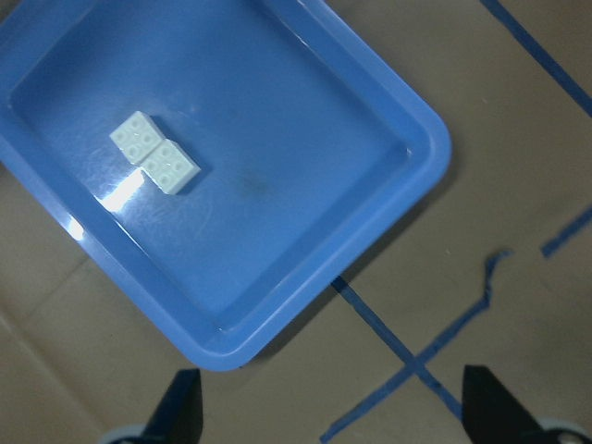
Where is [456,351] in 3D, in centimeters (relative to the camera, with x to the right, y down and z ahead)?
(12.8, 10.4, 34.7)

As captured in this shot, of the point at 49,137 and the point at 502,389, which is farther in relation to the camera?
the point at 49,137

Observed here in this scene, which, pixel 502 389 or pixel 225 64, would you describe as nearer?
pixel 502 389

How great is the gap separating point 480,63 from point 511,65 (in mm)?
24

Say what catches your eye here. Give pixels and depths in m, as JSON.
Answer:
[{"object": "blocks", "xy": [137, 137], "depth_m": 0.347}]

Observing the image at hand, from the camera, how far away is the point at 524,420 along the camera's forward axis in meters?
0.111

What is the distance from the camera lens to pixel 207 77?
0.360 m

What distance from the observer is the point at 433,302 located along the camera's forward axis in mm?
348

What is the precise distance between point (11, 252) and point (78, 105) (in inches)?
5.61

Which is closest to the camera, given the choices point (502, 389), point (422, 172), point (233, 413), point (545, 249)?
point (502, 389)

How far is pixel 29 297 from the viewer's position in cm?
37.9

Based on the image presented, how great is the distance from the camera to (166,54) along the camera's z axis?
36.3 centimetres

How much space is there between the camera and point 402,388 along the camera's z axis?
35.2 cm

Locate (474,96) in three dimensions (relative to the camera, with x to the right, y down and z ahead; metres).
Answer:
(0.140, -0.100, 0.341)

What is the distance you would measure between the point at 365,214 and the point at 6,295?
32.4 cm

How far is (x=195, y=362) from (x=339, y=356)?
0.381 ft

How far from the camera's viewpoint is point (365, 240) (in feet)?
1.051

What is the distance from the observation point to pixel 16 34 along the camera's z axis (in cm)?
34.8
